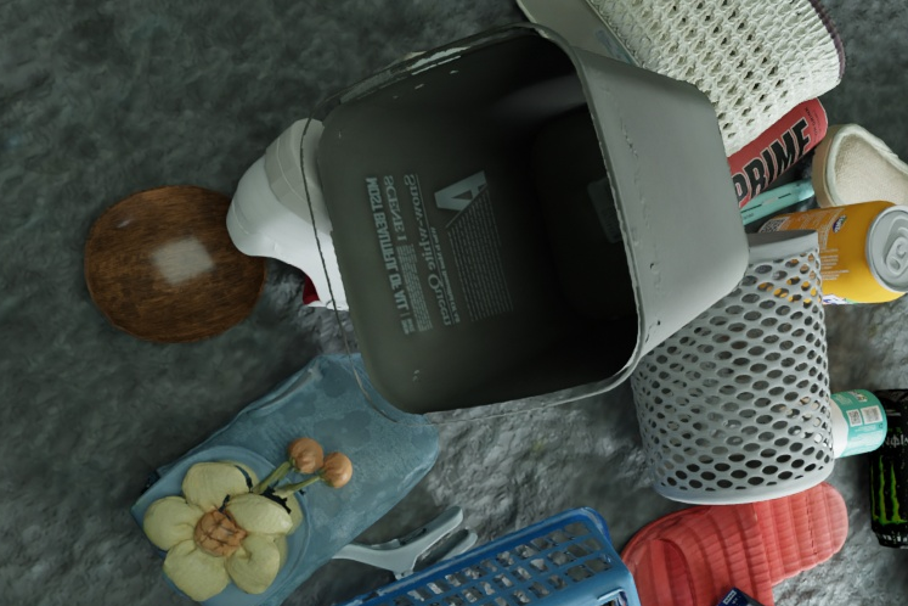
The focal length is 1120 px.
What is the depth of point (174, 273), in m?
0.719
